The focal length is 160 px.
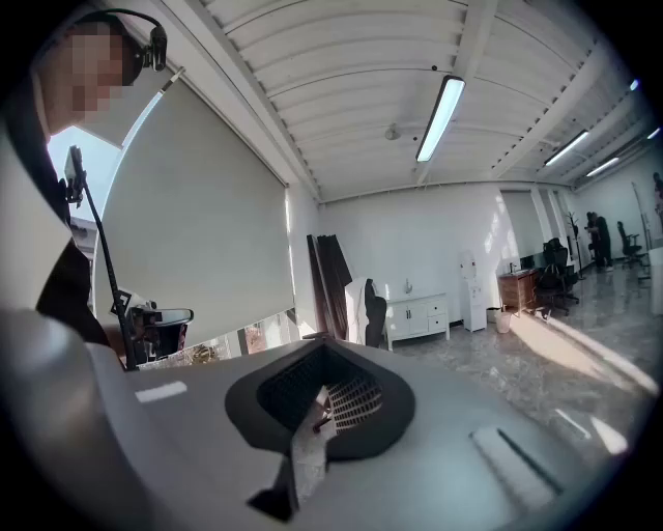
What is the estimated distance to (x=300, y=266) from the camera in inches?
76.45

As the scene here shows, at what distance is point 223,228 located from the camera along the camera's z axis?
0.965 meters

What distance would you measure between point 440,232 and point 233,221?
3227mm

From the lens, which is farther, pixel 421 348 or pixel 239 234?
pixel 421 348

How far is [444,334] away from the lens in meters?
2.169

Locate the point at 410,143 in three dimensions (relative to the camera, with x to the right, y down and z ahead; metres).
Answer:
(1.198, -1.715, 1.803)

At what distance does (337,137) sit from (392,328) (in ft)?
9.142

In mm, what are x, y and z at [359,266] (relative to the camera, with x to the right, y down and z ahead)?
(584, 82, 2852)

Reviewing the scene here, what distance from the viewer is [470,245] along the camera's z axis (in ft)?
7.864

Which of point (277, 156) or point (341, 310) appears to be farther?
point (341, 310)

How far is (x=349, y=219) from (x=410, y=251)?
4.284 ft

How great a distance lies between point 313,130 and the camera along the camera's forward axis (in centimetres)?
154.5

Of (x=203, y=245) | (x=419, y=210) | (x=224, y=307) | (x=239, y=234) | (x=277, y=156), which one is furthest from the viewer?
(x=419, y=210)

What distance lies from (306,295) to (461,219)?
3206 mm

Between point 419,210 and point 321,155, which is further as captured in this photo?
point 419,210

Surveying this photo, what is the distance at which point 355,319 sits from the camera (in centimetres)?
126.9

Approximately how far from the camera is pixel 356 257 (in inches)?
113.36

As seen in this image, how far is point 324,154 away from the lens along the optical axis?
6.492ft

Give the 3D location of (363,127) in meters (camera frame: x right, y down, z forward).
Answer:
(0.426, -1.650, 1.548)

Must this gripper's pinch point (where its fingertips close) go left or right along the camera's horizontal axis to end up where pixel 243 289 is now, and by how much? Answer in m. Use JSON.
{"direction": "left", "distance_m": 0.630}

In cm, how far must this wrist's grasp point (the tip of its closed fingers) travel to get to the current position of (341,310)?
193.7

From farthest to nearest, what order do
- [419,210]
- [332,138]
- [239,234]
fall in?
[419,210] → [332,138] → [239,234]

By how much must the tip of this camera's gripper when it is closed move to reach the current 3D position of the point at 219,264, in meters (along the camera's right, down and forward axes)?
(-0.705, -0.031, 0.794)

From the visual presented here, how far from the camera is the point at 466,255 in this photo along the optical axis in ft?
6.843

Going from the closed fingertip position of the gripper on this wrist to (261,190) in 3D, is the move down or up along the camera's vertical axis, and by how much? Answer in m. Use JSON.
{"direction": "up", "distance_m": 0.805}

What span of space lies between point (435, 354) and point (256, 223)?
265.3 centimetres

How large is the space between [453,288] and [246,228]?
331.6 centimetres
